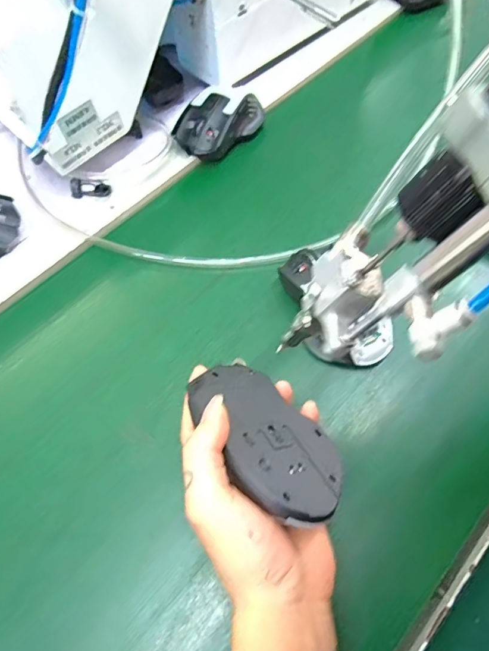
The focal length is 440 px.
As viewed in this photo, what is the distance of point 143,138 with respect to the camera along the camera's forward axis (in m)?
0.52

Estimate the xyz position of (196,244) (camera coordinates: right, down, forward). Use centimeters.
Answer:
(-7.0, -11.9, 64.8)

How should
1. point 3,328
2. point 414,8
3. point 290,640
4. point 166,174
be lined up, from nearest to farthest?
point 290,640
point 3,328
point 166,174
point 414,8

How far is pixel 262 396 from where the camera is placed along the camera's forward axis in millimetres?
288

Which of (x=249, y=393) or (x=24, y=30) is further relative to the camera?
(x=24, y=30)

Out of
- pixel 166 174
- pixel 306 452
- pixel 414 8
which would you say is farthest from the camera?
pixel 414 8

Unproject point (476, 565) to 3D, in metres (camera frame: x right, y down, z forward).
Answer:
(0.149, 0.154, 0.284)

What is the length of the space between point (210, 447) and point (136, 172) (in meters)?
0.35

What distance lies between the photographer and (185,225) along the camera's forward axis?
63.3cm

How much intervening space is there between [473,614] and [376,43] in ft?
2.13

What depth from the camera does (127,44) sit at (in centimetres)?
41.2

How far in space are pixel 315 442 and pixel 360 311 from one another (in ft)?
0.36

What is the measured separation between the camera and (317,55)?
673 mm

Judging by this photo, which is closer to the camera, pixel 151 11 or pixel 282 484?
pixel 282 484

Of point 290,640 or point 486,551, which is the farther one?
point 486,551

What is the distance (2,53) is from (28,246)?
10.26 inches

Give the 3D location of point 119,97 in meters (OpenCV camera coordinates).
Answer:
(-0.123, -0.225, 0.439)

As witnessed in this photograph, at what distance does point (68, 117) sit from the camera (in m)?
0.41

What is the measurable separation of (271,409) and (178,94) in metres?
0.41

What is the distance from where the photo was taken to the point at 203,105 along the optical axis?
18.42 inches

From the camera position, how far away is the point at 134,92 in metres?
0.45

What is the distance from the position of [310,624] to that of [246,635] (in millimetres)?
33

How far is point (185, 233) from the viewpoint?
2.086 ft
